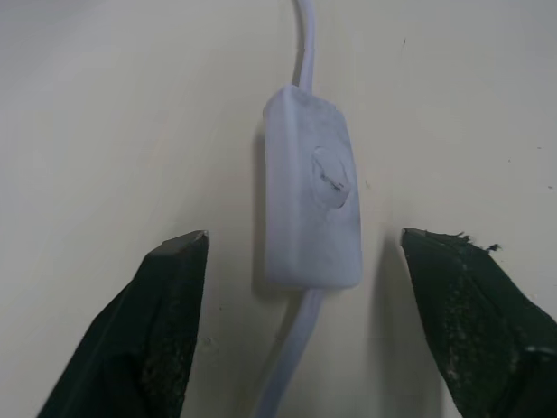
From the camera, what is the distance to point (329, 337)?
9.7 centimetres

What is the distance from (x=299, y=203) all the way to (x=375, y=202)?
0.037 m

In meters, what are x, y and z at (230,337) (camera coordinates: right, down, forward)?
(-0.013, 0.035, 0.096)

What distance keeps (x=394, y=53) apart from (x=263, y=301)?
0.364 ft

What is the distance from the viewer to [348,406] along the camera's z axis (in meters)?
0.090

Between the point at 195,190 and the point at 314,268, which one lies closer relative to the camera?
the point at 314,268

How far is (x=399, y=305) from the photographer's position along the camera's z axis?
10.2 centimetres

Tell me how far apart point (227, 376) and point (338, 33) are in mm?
134

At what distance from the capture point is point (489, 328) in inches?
2.50

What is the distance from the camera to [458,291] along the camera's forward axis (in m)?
0.073

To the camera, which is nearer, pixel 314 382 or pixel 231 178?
pixel 314 382

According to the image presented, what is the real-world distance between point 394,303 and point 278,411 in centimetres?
4.3

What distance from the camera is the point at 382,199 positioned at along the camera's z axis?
4.55 inches

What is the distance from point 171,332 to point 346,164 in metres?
0.064

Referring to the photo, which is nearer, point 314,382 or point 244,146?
point 314,382

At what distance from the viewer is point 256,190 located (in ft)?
0.383

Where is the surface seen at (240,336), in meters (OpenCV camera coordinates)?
(-0.010, 0.034, 0.096)

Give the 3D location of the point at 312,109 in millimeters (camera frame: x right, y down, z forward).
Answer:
(10, -29, 103)

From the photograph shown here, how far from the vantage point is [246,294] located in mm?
101

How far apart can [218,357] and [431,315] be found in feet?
0.179

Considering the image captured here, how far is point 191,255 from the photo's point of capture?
8.3 cm
